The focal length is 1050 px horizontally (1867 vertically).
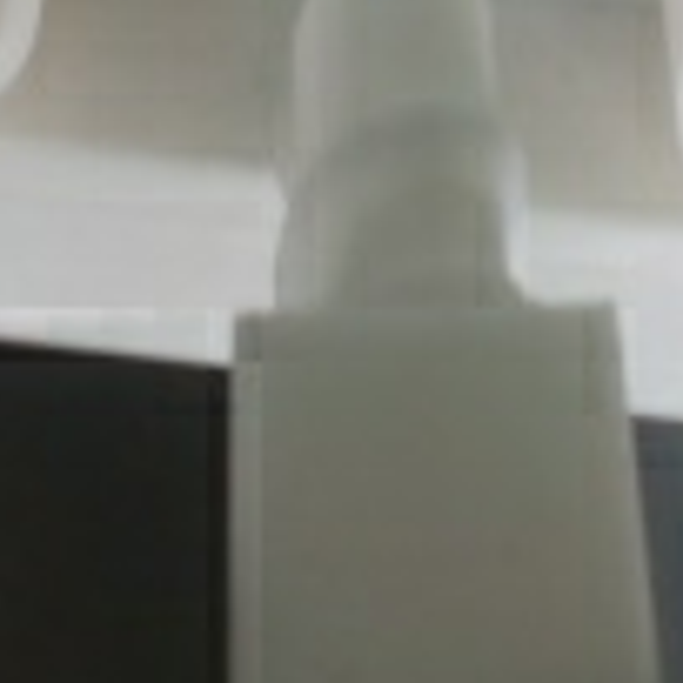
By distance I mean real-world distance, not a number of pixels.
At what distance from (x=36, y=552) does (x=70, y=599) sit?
1.4 centimetres

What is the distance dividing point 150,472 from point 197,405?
19 mm

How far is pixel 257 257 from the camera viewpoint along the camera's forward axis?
15.5cm

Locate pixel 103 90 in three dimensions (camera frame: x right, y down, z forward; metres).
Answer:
(-0.033, -0.020, 0.149)

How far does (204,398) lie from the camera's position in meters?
0.22

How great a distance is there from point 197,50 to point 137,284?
2.2 cm

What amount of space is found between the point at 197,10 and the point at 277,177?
0.068 ft

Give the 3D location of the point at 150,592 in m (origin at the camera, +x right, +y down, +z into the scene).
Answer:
(-0.046, 0.034, 0.258)

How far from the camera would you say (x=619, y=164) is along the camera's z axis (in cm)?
15.2

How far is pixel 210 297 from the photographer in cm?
16.0

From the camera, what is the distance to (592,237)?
15.1 cm

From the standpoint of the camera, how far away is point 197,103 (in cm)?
15.0

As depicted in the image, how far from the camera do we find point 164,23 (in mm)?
154

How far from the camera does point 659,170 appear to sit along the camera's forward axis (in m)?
0.15

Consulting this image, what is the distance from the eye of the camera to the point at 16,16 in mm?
136

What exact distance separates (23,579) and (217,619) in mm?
46

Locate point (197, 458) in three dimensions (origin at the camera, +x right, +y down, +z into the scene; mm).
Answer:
(-31, 14, 231)

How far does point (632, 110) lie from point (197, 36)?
6.5 cm
